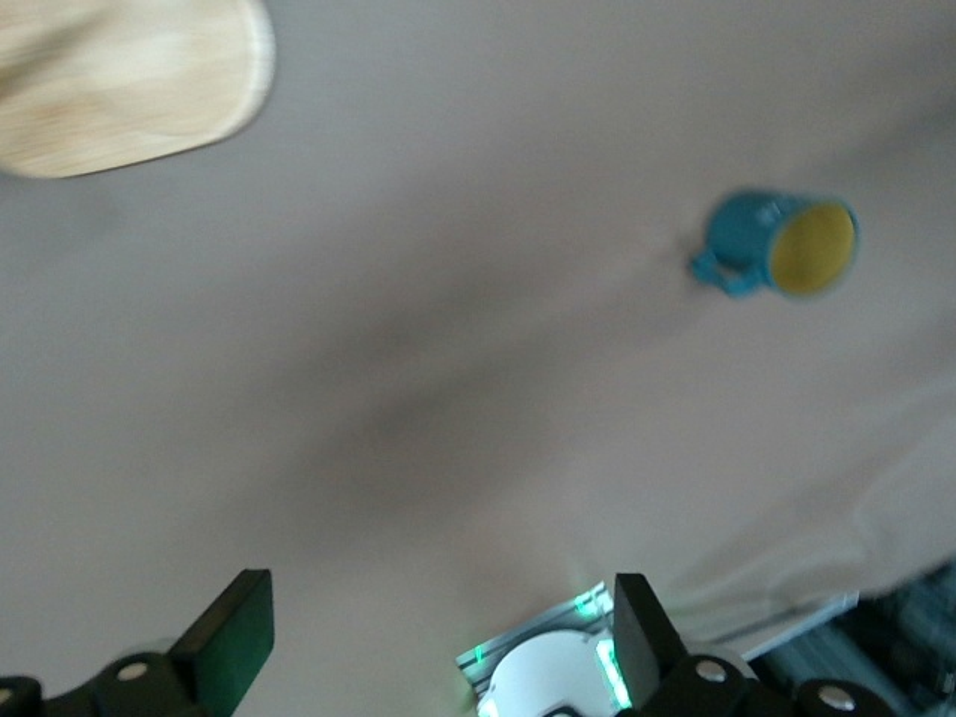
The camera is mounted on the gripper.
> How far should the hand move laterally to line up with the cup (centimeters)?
Approximately 22.6 centimeters right.
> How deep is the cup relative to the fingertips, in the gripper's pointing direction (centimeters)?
Something like 29.0 centimeters.
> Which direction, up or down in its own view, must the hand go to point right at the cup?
Up from the camera's view.
